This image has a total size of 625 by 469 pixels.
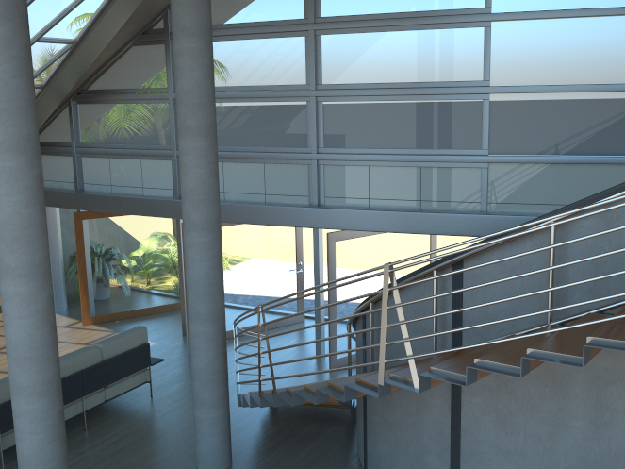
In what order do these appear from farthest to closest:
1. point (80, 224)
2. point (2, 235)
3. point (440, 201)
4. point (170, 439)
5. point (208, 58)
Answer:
1. point (80, 224)
2. point (440, 201)
3. point (170, 439)
4. point (208, 58)
5. point (2, 235)

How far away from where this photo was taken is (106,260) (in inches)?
574

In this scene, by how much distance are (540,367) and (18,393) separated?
393 centimetres

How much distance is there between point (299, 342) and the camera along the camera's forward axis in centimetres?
1324

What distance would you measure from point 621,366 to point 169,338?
362 inches

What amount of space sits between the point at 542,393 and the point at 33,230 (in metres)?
3.93

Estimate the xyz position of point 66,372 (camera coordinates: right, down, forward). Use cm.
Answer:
(-282, 158, 959)

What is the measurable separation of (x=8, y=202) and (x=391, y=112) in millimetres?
6376

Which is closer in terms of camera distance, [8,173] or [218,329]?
[8,173]

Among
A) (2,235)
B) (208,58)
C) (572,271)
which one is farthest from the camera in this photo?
(208,58)

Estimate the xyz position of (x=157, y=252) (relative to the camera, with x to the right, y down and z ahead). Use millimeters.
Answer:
(-2773, 327, 15096)

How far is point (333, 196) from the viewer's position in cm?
1199

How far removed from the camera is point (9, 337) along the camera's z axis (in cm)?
633

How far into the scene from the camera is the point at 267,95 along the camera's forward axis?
480 inches

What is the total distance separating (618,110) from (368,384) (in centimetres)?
627

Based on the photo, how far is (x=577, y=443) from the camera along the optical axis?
588cm

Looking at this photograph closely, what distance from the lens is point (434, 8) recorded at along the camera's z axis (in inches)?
431

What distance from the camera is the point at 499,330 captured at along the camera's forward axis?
6243 millimetres

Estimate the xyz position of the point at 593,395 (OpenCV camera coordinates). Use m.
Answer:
(1.97, 1.13, 5.76)

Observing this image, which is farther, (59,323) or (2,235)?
(59,323)

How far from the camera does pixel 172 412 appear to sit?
10356 mm

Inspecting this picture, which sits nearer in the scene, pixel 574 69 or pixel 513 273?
pixel 513 273

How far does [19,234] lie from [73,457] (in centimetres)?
385
